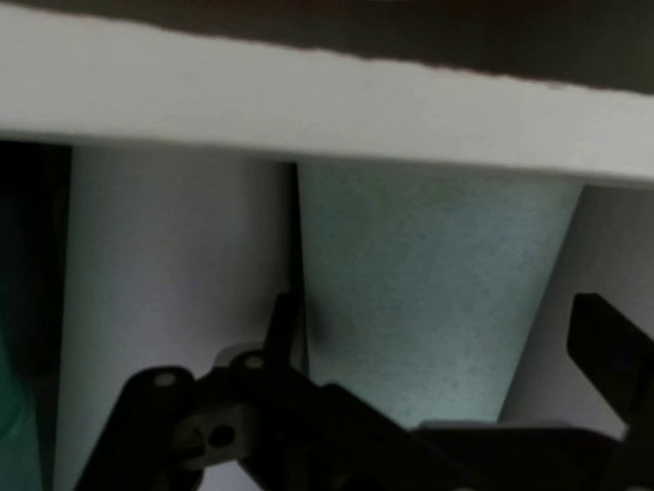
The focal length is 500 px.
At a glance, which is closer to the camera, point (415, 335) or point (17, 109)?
point (17, 109)

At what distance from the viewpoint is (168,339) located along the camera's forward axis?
15.2 centimetres

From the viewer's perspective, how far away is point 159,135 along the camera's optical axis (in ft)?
0.27

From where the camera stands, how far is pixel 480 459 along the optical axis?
0.281ft

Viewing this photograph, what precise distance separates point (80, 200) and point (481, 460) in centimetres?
13.4

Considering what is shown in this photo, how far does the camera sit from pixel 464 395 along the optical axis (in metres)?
0.15

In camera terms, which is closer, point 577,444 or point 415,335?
point 577,444

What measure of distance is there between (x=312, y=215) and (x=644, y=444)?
0.10 metres

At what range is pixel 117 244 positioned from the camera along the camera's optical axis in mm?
150

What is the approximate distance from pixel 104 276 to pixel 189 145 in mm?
85

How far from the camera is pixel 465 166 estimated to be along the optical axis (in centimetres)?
9.8

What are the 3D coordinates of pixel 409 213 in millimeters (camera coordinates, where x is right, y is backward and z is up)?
(21, -127, 8)

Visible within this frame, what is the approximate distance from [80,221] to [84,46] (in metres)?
0.09

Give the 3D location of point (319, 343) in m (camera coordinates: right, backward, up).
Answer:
(-0.002, -0.156, -0.031)

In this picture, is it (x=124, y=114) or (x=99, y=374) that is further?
(x=99, y=374)

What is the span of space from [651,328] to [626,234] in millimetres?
34

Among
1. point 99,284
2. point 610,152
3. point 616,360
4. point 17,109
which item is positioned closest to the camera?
point 17,109

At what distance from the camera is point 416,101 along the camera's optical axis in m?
0.09

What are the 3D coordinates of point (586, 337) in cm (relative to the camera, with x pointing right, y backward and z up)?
(7.8, -14.8, -2.8)

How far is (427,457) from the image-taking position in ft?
0.25

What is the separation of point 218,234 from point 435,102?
0.268 feet

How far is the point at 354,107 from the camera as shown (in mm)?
89

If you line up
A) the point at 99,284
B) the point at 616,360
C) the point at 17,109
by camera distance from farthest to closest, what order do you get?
the point at 99,284
the point at 616,360
the point at 17,109
